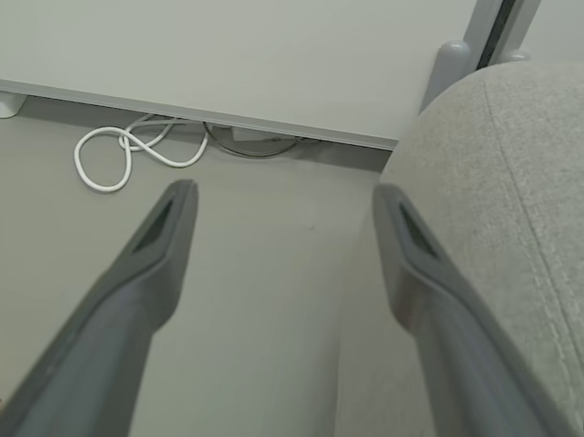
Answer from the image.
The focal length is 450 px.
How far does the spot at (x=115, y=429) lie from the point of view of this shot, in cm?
7.0 cm

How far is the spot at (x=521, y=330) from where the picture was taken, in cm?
14.8 cm

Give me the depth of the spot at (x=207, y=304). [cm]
53.2 cm

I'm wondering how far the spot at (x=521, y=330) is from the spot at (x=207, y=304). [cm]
42.6 cm

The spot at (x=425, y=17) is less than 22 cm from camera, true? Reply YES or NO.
NO

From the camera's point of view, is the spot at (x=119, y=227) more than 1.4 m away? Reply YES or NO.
NO

